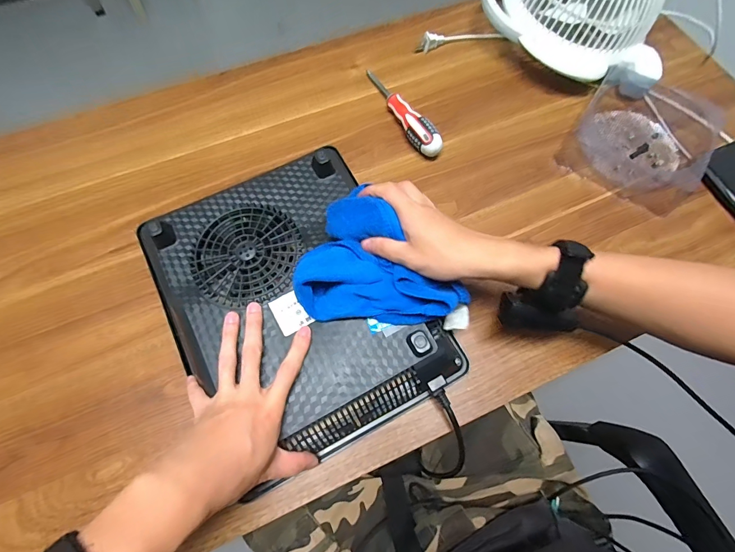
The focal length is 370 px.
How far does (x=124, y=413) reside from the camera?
397mm

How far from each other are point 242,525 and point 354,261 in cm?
28.2

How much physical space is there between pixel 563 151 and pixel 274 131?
16.29 inches

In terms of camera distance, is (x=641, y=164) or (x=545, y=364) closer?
(x=545, y=364)

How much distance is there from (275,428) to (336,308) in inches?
4.83

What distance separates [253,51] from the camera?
6.696 ft

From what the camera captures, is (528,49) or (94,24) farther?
(94,24)

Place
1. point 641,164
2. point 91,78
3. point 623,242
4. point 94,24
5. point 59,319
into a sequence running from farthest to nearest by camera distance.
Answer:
point 91,78 > point 94,24 > point 641,164 > point 623,242 > point 59,319

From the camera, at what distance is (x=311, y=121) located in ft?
1.79

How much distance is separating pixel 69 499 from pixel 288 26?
2.31 meters

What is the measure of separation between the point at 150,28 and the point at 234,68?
1.77m

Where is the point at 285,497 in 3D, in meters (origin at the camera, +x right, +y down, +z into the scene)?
(-0.082, 0.221, 0.368)

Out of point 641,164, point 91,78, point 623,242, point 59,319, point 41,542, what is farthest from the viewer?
point 91,78

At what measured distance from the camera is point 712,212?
49.5 centimetres

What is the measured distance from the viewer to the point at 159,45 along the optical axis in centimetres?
190.5

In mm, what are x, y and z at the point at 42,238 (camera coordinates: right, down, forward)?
(-409, -47, 466)

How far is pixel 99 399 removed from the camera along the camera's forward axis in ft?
1.31

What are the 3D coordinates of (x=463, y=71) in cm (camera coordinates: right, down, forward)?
(15.6, -33.3, 60.0)

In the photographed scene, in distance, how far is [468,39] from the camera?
61.2 centimetres

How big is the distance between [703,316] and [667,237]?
0.852 ft

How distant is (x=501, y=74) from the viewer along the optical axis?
23.64 inches

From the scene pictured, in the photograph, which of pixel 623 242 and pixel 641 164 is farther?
pixel 641 164

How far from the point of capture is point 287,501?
367 millimetres
